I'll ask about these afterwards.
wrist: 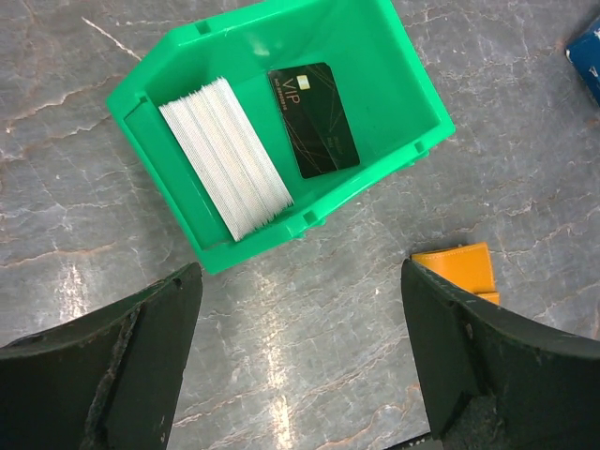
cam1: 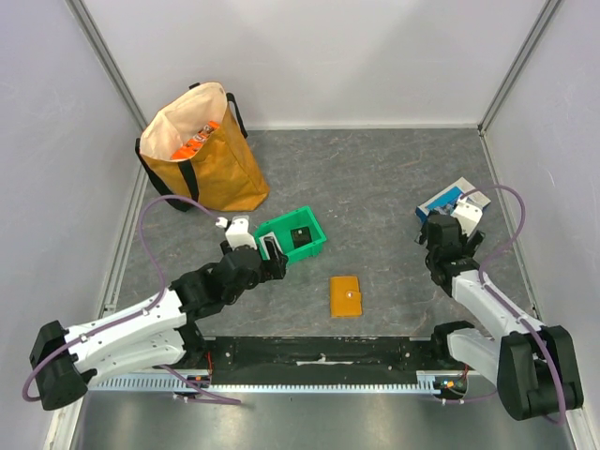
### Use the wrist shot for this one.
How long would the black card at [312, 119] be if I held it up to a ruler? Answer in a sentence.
The physical length of the black card at [312, 119] comes to roughly 0.087 metres.

